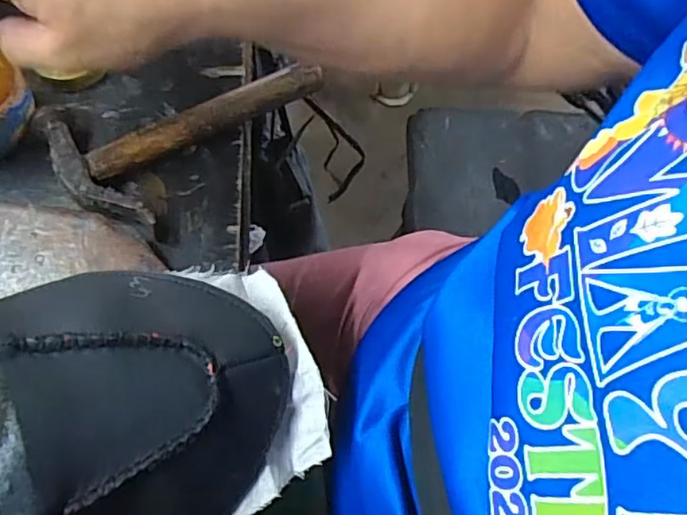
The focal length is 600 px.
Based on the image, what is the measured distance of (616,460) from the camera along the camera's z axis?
19.1 centimetres

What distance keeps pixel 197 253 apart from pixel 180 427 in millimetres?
115

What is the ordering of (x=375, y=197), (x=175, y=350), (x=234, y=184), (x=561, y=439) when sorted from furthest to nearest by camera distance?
1. (x=375, y=197)
2. (x=234, y=184)
3. (x=175, y=350)
4. (x=561, y=439)

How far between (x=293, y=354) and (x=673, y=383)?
0.639 feet

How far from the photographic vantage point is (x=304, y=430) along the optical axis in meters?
0.33

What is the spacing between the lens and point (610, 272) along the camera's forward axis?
0.667 ft

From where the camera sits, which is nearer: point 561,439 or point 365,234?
point 561,439

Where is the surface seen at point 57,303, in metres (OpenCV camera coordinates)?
(-0.150, 0.025, 0.301)

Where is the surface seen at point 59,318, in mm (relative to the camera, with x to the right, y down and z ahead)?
(-145, 31, 293)

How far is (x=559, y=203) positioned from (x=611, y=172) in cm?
2.2

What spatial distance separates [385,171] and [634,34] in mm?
930

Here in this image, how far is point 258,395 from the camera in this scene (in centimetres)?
31.3

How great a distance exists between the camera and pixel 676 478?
178 mm

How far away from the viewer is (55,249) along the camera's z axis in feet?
1.10

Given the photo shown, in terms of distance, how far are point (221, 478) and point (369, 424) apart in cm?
8.4

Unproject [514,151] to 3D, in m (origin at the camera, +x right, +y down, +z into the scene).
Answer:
(0.184, -0.116, 0.675)

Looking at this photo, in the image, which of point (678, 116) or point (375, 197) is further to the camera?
point (375, 197)

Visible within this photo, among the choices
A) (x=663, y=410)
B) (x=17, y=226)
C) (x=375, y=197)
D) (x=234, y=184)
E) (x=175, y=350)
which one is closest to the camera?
(x=663, y=410)

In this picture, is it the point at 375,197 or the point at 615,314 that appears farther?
the point at 375,197

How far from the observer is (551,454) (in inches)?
8.18

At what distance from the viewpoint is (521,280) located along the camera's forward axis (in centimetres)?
23.8

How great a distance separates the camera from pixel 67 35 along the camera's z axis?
0.847 ft

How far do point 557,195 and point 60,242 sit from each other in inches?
10.50
